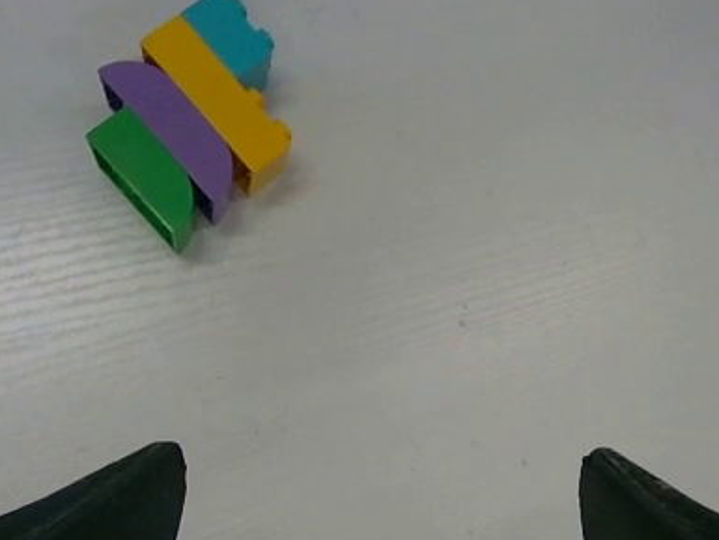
Scanning the image like a line of Arabic text, which would you come to first, the green rounded brick seen at column 126, row 150 or the plain yellow lego seen at column 234, row 109?

The plain yellow lego.

In the camera image, which side of the green rounded brick seen at column 126, row 150, right or left, is the one nearer the gripper?

Right.

If an object at the centre and the plain yellow lego seen at column 234, row 109 were listed from right to left, would the plain yellow lego seen at column 234, row 109 be listed before or after the centre object?

After.

